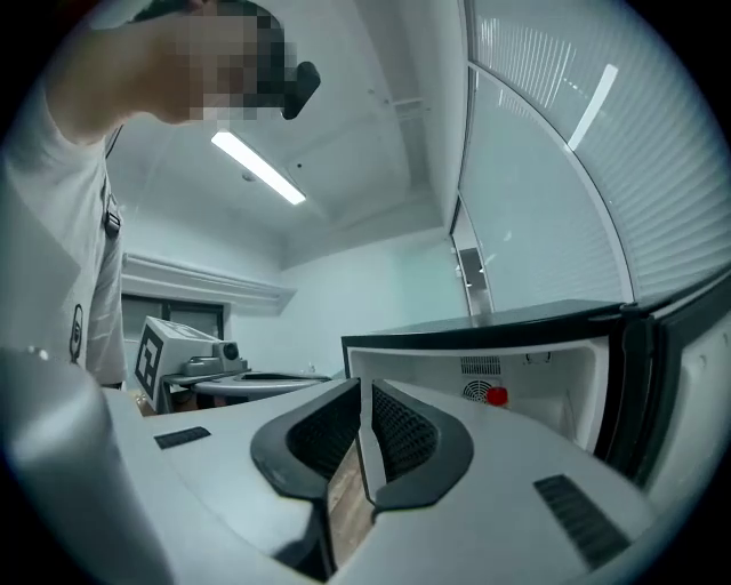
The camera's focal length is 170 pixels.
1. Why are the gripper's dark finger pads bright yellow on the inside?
They aren't yellow; the inner surfaces of the pads are black and textured.
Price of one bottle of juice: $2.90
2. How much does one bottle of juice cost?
One bottle of juice costs $2.90.
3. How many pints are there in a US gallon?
There are 8 pints in a US gallon.
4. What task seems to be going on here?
A gripper seems to be being used at a small open fridge-like compartment, perhaps to put in or take out an item.
5. Compute the depth of the strip light at pixel [259, 167] in camera coordinates. (Unit: feet) Roughly is fine.
Approximately 4 feet.
6. Is the spot at pixel [316, 312] out past 20 feet from the camera? Write 1 for yes and 0 for no.
0
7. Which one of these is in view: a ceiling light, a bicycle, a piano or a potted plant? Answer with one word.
Light
